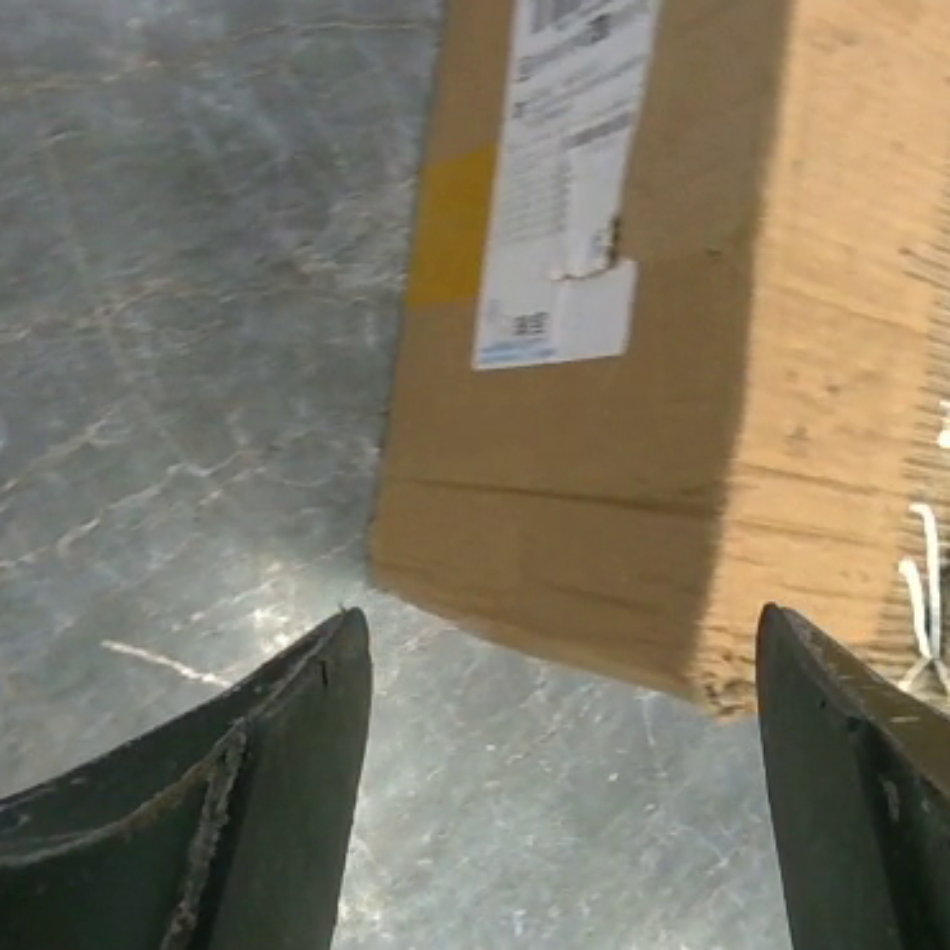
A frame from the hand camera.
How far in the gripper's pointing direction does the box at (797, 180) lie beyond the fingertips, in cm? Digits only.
10.0

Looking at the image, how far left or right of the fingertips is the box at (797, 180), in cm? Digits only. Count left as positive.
-4.8

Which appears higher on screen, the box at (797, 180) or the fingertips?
the box at (797, 180)

